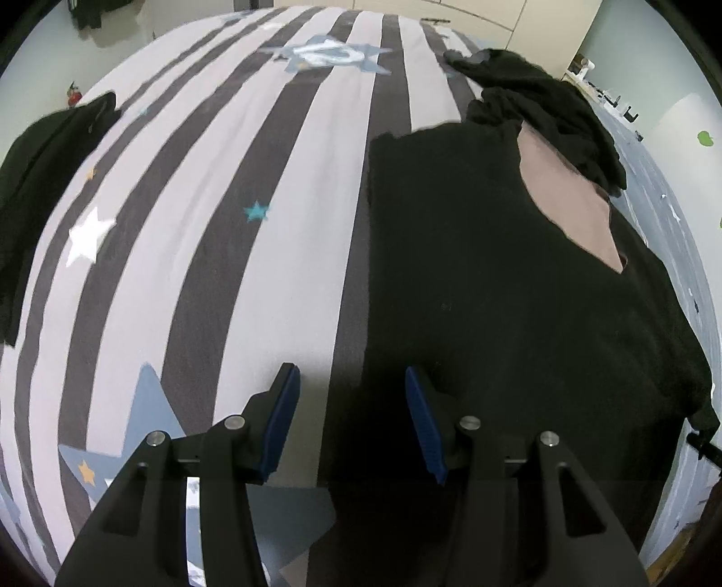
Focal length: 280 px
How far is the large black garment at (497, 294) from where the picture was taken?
151 mm
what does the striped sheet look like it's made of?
It looks like woven fabric, probably cotton or a similar bedding cloth.
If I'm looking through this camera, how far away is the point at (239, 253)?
167 mm
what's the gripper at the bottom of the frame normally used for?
grasping and holding objects
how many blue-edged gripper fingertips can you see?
There are two blue-edged fingertips.
